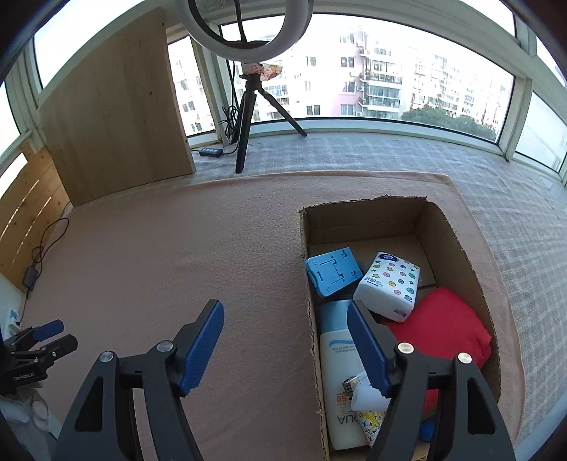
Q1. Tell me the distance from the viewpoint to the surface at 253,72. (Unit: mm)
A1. Estimated at 296 mm.

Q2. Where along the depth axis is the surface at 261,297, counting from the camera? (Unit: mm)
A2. 247 mm or so.

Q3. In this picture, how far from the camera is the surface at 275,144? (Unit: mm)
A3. That's 463 mm.

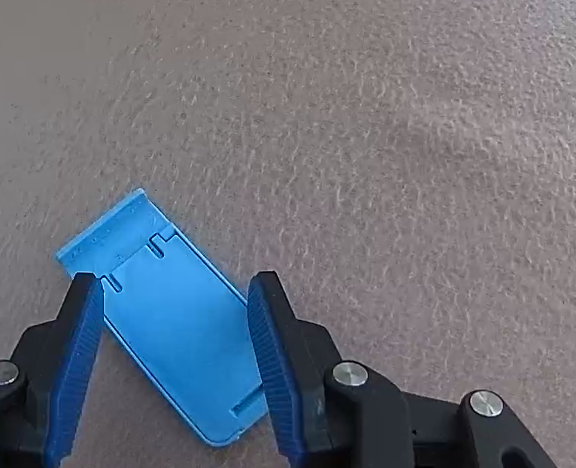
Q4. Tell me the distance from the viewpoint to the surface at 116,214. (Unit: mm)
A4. Estimated at 142 mm.

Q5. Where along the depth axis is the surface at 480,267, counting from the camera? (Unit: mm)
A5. 131 mm or so.

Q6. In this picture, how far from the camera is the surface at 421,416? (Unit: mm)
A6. That's 81 mm.

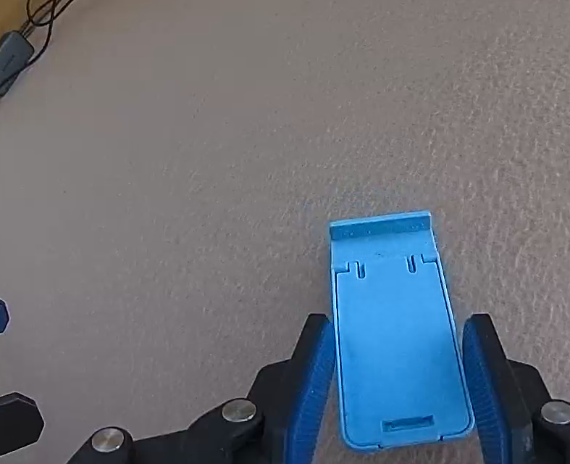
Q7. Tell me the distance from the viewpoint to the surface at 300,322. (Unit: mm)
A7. Estimated at 160 mm.

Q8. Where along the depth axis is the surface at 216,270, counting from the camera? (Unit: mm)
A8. 187 mm or so.

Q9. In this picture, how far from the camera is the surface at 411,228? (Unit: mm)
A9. That's 146 mm.

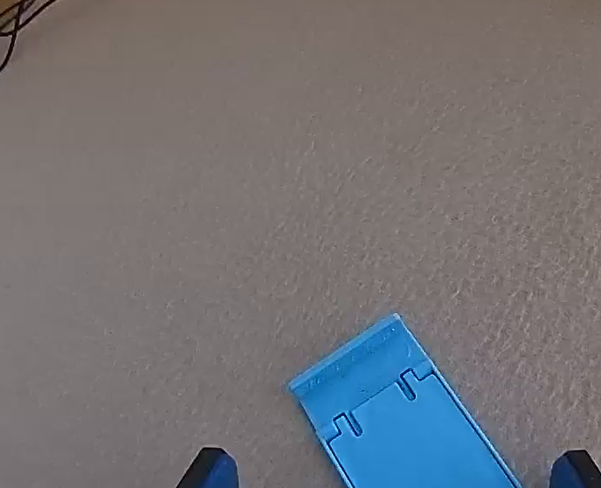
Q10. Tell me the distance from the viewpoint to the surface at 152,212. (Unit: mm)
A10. Estimated at 212 mm.

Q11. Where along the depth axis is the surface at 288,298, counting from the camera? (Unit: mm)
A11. 167 mm or so.

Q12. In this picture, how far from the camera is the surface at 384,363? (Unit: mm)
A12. That's 139 mm.

